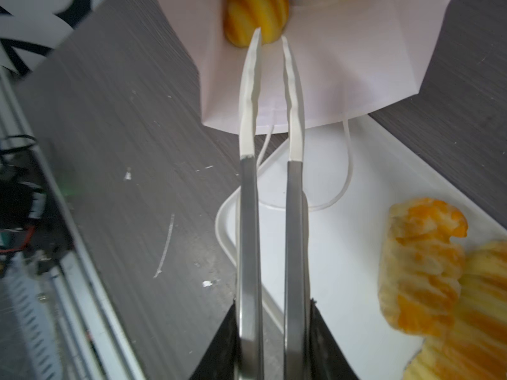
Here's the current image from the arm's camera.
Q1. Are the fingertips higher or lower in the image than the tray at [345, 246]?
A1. lower

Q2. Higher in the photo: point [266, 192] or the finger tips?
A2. point [266, 192]

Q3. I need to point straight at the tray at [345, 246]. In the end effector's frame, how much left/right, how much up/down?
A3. right: 80 millimeters / down: 67 millimeters

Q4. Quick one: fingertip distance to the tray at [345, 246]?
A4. 160 millimeters

